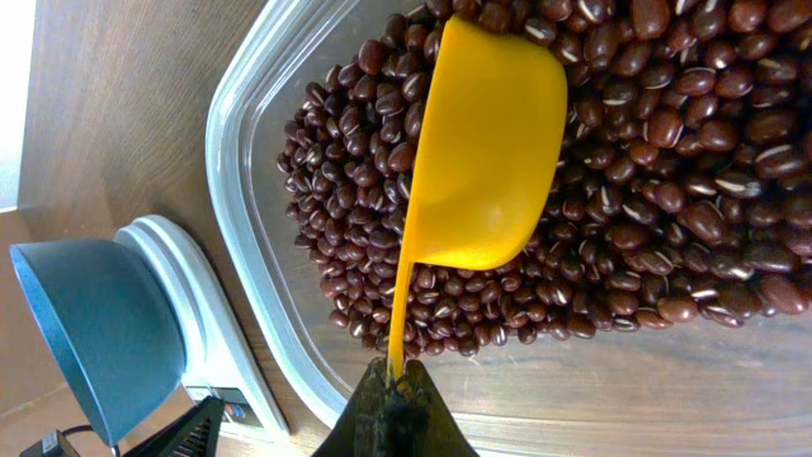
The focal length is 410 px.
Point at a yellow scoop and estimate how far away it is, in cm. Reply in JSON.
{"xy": [495, 118], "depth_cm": 8.4}
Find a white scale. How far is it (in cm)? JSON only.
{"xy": [221, 375], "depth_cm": 33.7}
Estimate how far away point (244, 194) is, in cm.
13.6
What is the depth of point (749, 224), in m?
0.08
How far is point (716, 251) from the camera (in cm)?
8.3
